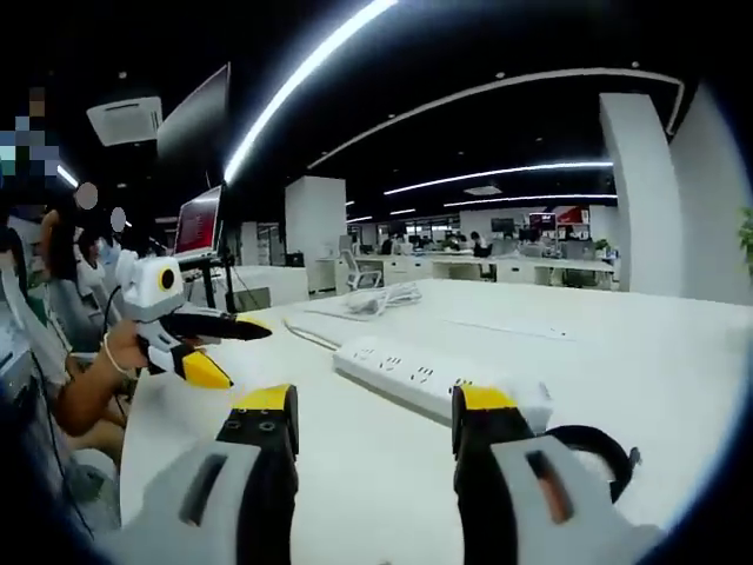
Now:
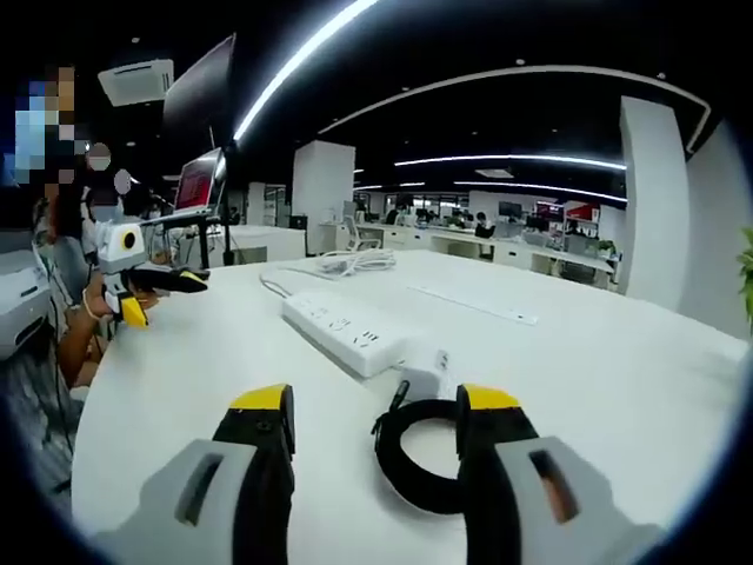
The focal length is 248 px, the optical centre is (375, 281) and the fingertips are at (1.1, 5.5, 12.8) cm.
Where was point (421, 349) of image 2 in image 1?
[522, 386]
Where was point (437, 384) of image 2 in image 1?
[546, 417]
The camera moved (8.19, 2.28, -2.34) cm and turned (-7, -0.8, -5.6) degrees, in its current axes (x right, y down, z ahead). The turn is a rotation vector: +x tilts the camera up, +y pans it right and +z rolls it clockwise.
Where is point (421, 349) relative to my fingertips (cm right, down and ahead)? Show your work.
Same point in image 1: (522, 386)
Lens distortion: too large to triangulate
Depth by eye ≈ 21.1 cm
Right of the camera ≈ 4.1 cm
Down from the camera ≈ 6.0 cm
Offset = (right, down, depth) − fingertips = (4.1, 6.0, 21.1) − (1.1, 5.5, 12.8) = (3.0, 0.5, 8.3) cm
Between the fingers? no
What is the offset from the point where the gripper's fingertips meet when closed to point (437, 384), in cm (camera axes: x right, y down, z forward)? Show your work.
Same point in image 1: (546, 417)
Lens distortion: too large to triangulate
Depth by eye ≈ 17.7 cm
Right of the camera ≈ 4.8 cm
Down from the camera ≈ 8.0 cm
Offset = (right, down, depth) − fingertips = (4.8, 8.0, 17.7) − (1.1, 5.5, 12.8) = (3.7, 2.5, 4.9) cm
Between the fingers? no
